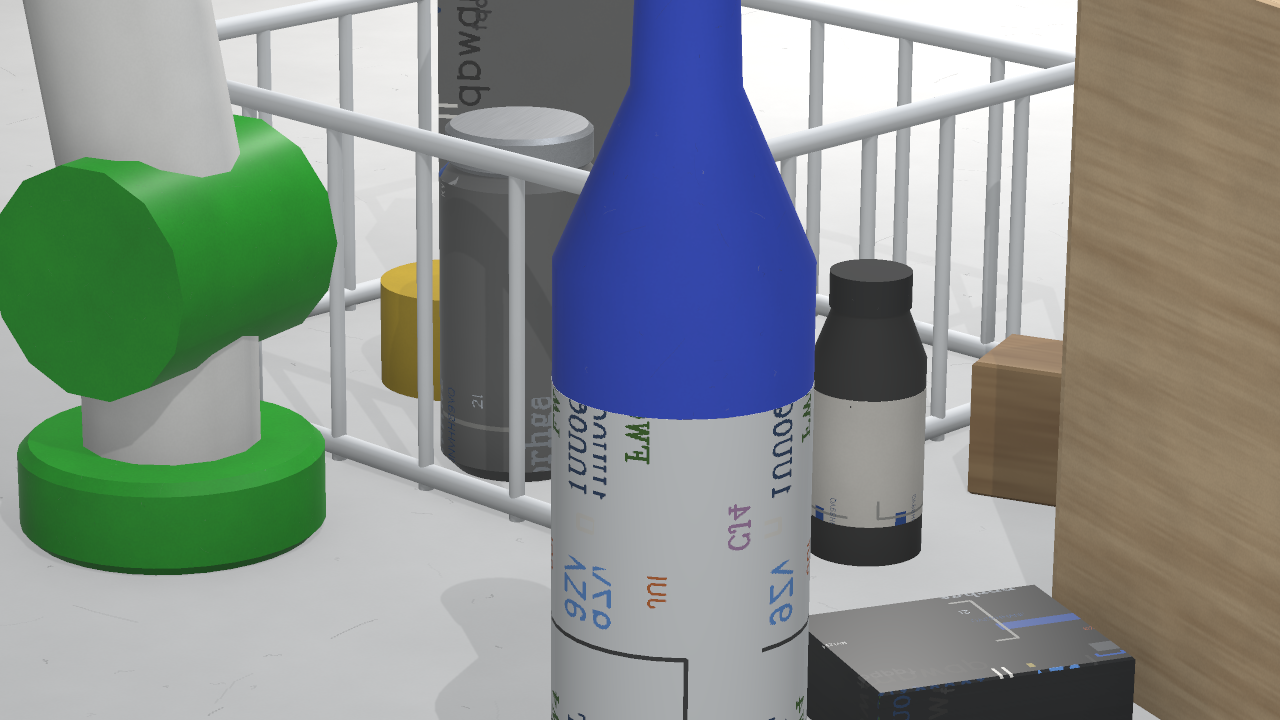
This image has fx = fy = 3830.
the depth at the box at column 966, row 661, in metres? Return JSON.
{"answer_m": 1.22}

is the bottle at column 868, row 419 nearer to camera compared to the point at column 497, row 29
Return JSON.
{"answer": true}

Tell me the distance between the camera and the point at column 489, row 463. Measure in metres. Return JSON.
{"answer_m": 1.47}

